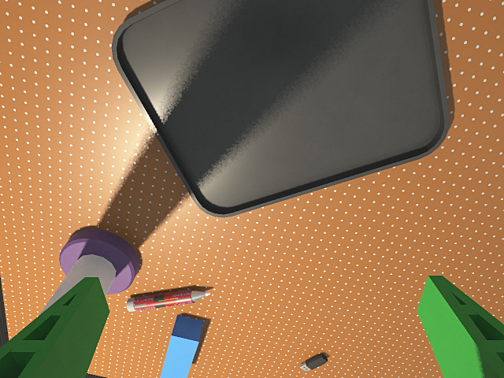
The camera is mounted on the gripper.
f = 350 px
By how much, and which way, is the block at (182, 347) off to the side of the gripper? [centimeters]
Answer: 9.9 cm to the left, approximately.
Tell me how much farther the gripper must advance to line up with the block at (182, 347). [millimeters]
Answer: 206 mm or so.
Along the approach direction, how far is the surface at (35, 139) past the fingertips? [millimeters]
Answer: Approximately 243 mm.
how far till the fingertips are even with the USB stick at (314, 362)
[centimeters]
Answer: Roughly 22.1 cm ahead of the tips.
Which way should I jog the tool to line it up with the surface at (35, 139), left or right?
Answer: I'm going with left.
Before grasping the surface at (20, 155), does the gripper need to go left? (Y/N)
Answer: Y
